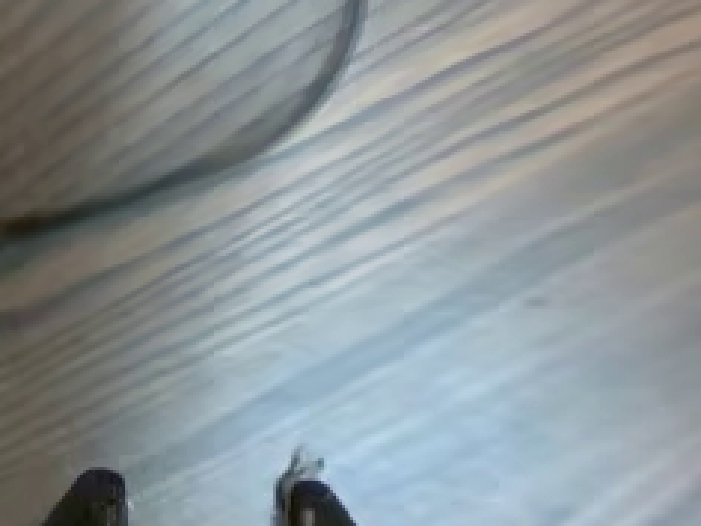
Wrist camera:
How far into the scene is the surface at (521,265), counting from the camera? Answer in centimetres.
The depth is 30.8 cm.

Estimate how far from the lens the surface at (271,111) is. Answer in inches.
Somewhere near 10.7 in.

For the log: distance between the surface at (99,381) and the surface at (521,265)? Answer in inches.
~5.3 in

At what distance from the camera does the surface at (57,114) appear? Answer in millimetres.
Its depth is about 258 mm.

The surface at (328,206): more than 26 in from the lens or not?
No

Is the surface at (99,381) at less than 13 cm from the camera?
No

